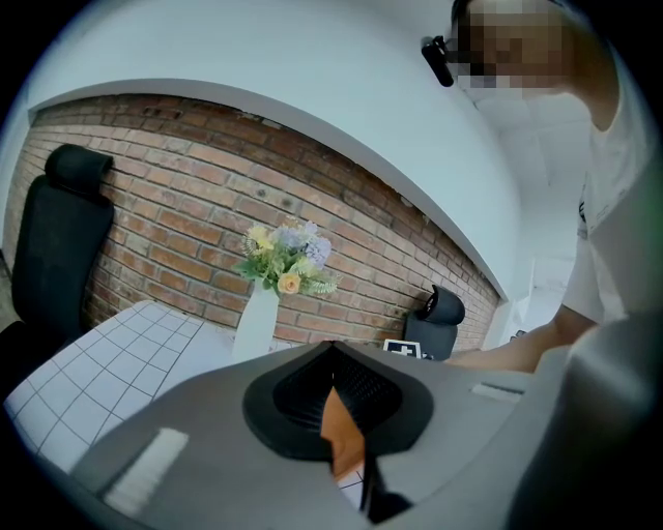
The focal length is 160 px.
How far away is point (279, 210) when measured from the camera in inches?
17.89

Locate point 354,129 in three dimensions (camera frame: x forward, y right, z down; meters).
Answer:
(0.363, 0.068, -0.385)

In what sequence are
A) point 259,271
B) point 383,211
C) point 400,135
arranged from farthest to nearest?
point 383,211, point 400,135, point 259,271

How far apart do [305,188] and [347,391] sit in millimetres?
516

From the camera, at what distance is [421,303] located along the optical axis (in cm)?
73.1

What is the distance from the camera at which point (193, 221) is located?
0.367 metres

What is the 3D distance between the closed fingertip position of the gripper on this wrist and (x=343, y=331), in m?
0.523

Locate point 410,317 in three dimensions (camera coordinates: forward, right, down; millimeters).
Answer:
(575, 322, 215)

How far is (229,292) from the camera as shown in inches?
16.85

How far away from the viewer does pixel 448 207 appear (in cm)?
53.7

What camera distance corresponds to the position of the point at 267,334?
1.171 feet

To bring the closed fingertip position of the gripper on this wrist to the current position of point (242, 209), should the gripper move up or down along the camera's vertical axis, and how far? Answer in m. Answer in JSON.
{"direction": "up", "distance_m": 0.217}

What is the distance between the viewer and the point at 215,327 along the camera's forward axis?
408 millimetres

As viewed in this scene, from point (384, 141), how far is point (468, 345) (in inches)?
71.50

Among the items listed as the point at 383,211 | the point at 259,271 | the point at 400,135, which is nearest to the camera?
the point at 259,271

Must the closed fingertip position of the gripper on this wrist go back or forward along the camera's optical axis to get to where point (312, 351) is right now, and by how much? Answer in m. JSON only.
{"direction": "back", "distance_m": 0.017}

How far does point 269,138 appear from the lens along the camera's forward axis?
407 millimetres

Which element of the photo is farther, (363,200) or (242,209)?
(363,200)

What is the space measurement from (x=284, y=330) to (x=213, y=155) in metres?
0.619

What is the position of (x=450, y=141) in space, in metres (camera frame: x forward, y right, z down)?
(0.525, 0.574, -0.595)

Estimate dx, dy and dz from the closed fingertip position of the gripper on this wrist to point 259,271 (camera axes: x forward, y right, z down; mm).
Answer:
(183, -149, -39)

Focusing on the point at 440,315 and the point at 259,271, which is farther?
the point at 440,315

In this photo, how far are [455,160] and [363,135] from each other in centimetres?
53.9

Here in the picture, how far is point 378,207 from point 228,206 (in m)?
0.522

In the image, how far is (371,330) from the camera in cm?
63.4

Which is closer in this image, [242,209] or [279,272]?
[279,272]

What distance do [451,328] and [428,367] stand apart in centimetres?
93.0
